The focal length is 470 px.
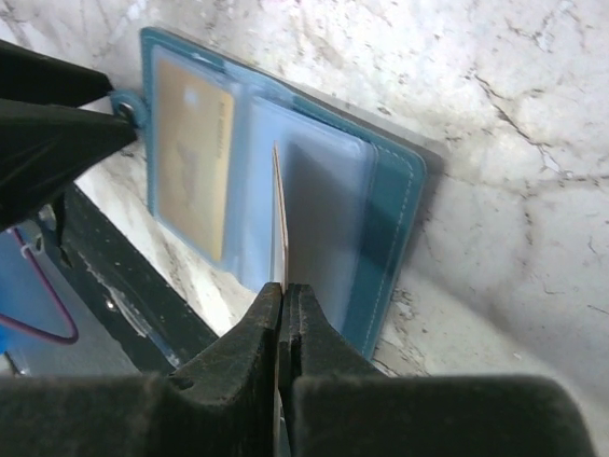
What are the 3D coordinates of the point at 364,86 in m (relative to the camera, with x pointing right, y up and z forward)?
(0.020, 0.047, 0.155)

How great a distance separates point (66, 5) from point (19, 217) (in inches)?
5.36

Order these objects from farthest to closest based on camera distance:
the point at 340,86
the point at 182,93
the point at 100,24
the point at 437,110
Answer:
1. the point at 100,24
2. the point at 182,93
3. the point at 340,86
4. the point at 437,110

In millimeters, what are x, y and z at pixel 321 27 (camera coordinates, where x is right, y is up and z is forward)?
(6, 68, 159)

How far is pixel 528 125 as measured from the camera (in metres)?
0.124

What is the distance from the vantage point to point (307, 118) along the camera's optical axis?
16.6 cm

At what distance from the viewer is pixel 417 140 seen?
0.487 ft

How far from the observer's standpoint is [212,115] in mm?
200

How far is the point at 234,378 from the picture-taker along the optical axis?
0.074 m

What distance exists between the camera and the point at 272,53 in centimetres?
17.9

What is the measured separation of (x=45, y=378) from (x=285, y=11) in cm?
16.1

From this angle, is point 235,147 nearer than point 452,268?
No

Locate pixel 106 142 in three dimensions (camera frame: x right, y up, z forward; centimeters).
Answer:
(-10.0, 4.3, 23.6)

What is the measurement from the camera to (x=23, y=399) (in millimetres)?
33

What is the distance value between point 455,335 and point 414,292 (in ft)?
0.067

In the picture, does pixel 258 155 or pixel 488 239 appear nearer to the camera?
pixel 488 239

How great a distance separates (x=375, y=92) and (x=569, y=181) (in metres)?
0.065

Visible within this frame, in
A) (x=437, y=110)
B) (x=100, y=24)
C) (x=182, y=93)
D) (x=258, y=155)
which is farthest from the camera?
(x=100, y=24)

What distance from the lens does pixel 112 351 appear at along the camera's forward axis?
42.6 centimetres

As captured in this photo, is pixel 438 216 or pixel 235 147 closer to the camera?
pixel 438 216

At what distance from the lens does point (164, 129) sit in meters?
0.229

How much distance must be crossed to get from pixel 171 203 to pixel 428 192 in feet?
0.475

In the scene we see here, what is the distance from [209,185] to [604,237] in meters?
0.158
